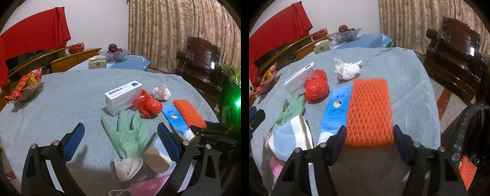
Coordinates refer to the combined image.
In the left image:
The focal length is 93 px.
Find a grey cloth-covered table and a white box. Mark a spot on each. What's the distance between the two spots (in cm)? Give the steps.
Grey cloth-covered table: pixel (63, 99), depth ≈ 30.4 cm
White box: pixel (123, 96), depth ≈ 22.5 cm
Gap in the image plane ≈ 22.6 cm
Depth gap = 30.4 - 22.5 = 7.9 cm
Total distance = √(gap in the image plane² + depth gap²) = √(22.6² + 7.9²) = 23.9 cm
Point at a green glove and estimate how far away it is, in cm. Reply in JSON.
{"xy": [128, 132], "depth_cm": 17.3}
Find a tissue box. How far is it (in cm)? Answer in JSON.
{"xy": [97, 63], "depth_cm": 54.2}
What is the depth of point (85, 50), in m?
1.215
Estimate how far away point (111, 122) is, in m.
0.222
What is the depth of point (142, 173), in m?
0.120
